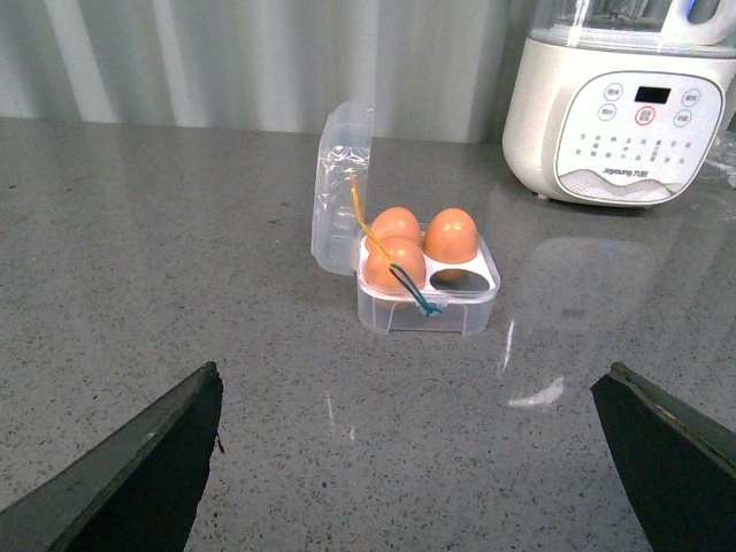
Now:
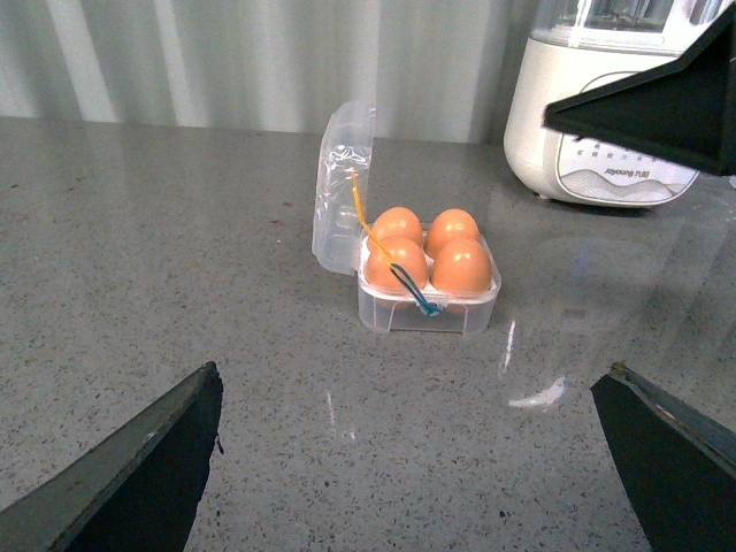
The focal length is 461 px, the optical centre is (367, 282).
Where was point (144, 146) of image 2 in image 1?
[142, 147]
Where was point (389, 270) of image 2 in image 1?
[388, 271]
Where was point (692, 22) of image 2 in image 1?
[690, 21]
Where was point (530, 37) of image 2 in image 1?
[529, 37]
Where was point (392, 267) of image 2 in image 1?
[391, 267]
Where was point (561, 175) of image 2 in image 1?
[560, 175]
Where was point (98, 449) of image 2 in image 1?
on the gripper
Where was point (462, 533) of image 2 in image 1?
[460, 533]
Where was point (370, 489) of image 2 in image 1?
[368, 490]
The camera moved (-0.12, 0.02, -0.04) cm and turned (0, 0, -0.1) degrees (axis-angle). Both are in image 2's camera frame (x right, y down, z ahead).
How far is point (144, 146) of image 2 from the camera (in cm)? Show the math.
Same point in image 1: (142, 147)
Lens distortion: small
Without the rotation = (142, 147) rotated by (0, 0, 0.1) degrees = (142, 147)
Parallax in x = 142 - 144 = -2 px, too small to triangulate
Depth by eye ~ 66.2 cm
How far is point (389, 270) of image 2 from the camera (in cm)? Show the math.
Same point in image 1: (388, 271)
Lens distortion: small
Without the rotation = (388, 271) rotated by (0, 0, 0.1) degrees = (388, 271)
Parallax in x = 388 - 389 = -1 px, too small to triangulate
Depth by eye ~ 30.7 cm
